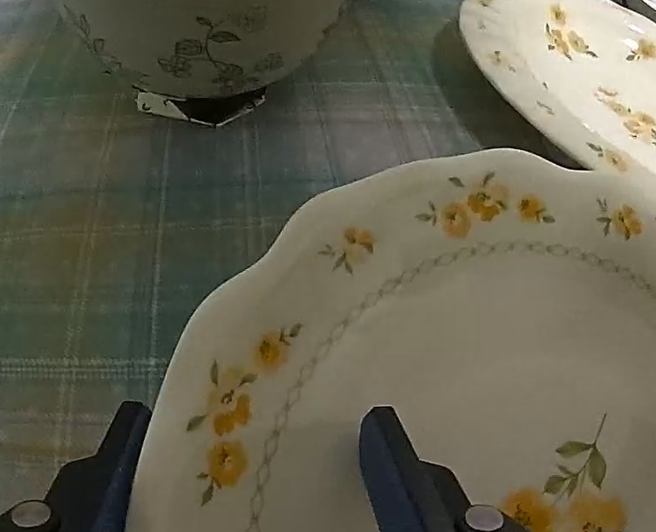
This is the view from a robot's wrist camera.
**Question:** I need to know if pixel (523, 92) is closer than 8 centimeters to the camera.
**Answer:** no

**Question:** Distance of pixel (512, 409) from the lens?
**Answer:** 13.6 centimeters or so.

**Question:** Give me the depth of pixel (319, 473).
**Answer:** Roughly 11.4 centimeters.

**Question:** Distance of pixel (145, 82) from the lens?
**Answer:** It's 16.5 centimeters away.

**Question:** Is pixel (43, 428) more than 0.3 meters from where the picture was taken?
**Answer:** no

